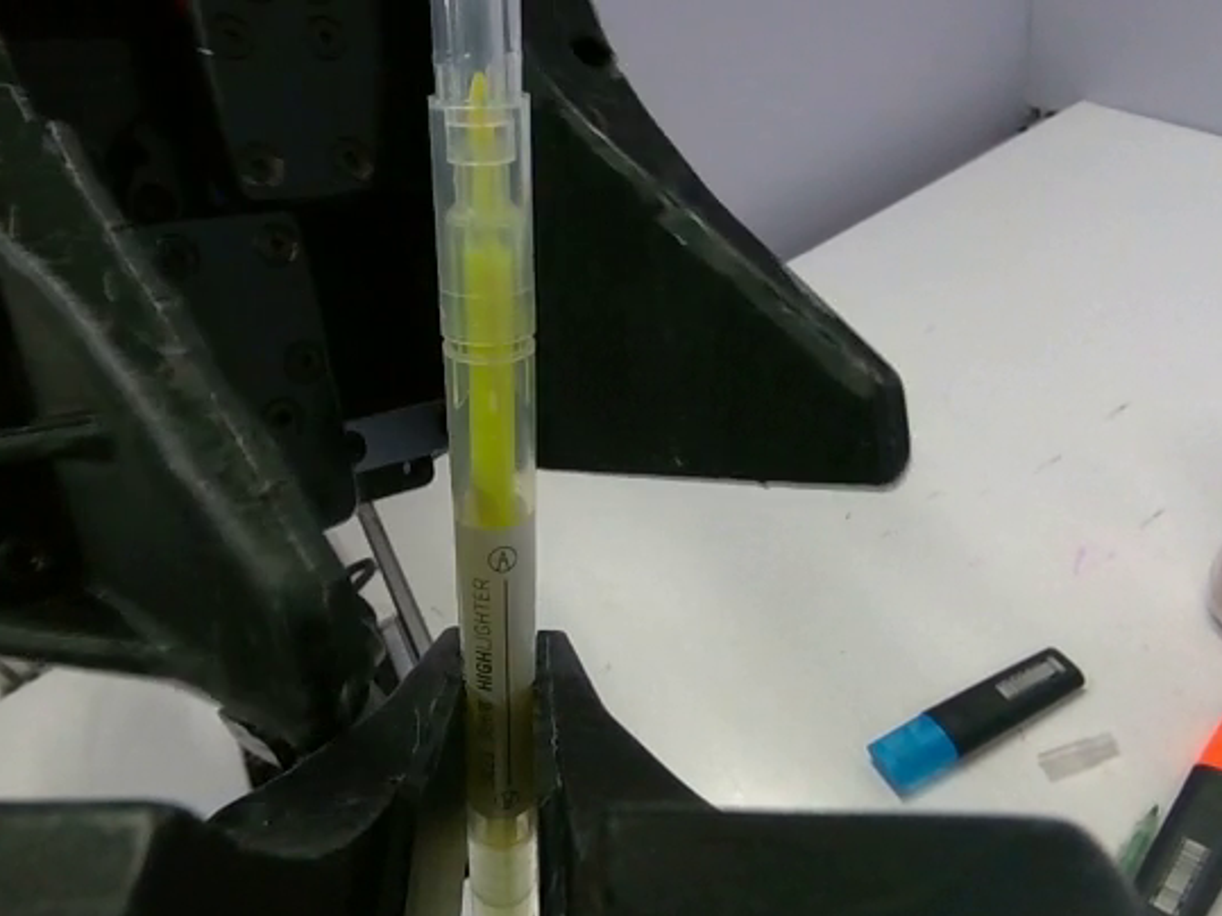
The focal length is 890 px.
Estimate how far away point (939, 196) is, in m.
0.73
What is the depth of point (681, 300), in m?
0.11
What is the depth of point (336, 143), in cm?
14.0
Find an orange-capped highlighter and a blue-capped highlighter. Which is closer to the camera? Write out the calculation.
Orange-capped highlighter: pixel (1204, 828), depth ≈ 35.5 cm
Blue-capped highlighter: pixel (973, 722), depth ≈ 41.7 cm
Depths: 35.5 < 41.7
Closer: orange-capped highlighter
